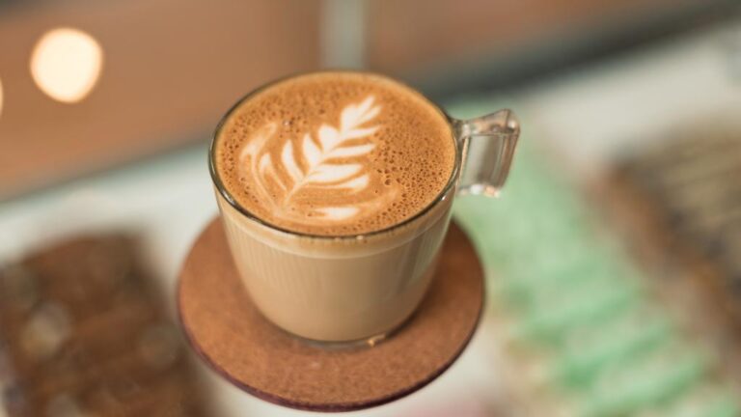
(1) I'd like to know the distance between the round wooden coaster at (314,364) and the glass rim at (315,236). I need it in metres.
Solution: I get 0.061 metres.
(2) real length of the glass rim at (315,236), in metres?
Solution: Probably 0.075 metres.
(3) What's the round wooden coaster at (314,364)'s width, in metres?
Solution: Just about 0.094 metres.
(4) Need the brown coffee liquid at (334,153)'s length. I need it in metres.
Solution: Somewhere around 0.074 metres.
(5) Confirm or deny: the cup of coffee at (345,196) is wider than 0.04 metres. Answer yes or no.
Solution: Yes
(6) Camera distance of the brown coffee liquid at (334,153), in metres?
Solution: The brown coffee liquid at (334,153) sits about 0.380 metres away.
